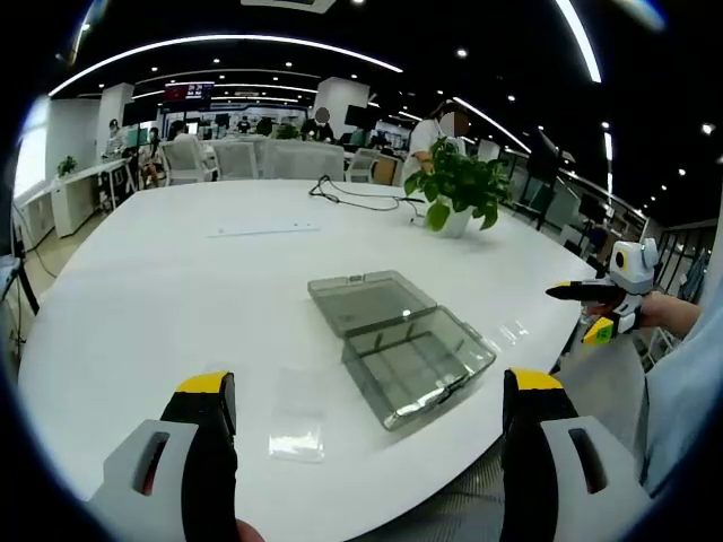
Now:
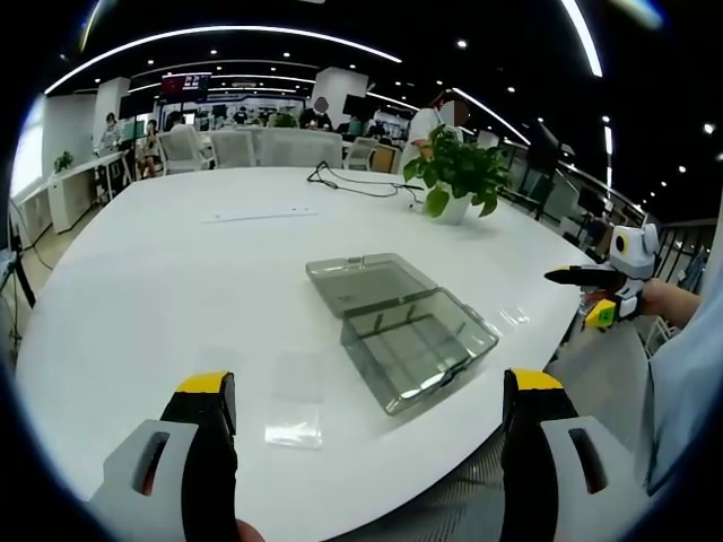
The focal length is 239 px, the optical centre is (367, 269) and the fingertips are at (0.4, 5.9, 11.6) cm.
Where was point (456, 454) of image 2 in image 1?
[457, 465]
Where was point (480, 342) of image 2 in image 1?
[479, 358]
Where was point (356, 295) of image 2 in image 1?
[357, 314]
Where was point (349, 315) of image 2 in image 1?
[350, 335]
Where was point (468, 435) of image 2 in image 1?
[465, 448]
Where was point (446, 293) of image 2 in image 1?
[445, 311]
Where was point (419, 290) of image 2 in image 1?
[419, 308]
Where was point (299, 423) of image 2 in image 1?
[301, 436]
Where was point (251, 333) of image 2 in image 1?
[253, 349]
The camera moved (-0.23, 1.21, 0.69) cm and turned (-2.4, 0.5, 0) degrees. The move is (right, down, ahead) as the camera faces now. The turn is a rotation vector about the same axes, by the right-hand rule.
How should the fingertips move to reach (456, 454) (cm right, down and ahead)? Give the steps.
In image 1: (457, 465)
Lens distortion: too large to triangulate
Depth by eye: about 16.7 cm
Right of the camera: about 8.7 cm
Down from the camera: about 17.9 cm
Offset = (right, down, depth) - fingertips = (8.7, 17.9, 16.7) - (0.4, 5.9, 11.6) = (8.3, 12.0, 5.1) cm
Between the fingers? no
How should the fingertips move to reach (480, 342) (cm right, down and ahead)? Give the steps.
In image 1: (479, 358)
Lens distortion: too large to triangulate
Depth by eye: about 27.0 cm
Right of the camera: about 14.5 cm
Down from the camera: about 9.3 cm
Offset = (right, down, depth) - fingertips = (14.5, 9.3, 27.0) - (0.4, 5.9, 11.6) = (14.1, 3.4, 15.4) cm
Between the fingers? no
